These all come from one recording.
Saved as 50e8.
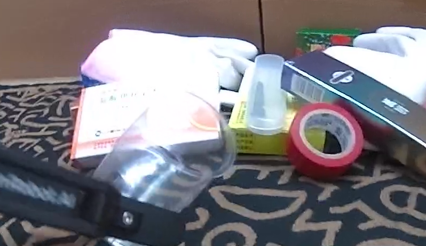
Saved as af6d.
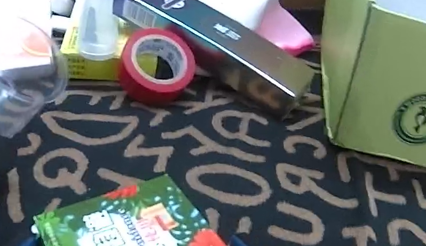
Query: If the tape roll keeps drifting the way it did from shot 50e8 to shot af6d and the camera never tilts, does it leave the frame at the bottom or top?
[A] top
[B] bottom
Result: A
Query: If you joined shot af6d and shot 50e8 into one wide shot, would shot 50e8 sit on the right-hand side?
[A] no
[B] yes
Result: A
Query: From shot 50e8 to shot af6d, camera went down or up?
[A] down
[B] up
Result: A
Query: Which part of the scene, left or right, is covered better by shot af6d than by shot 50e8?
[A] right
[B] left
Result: A
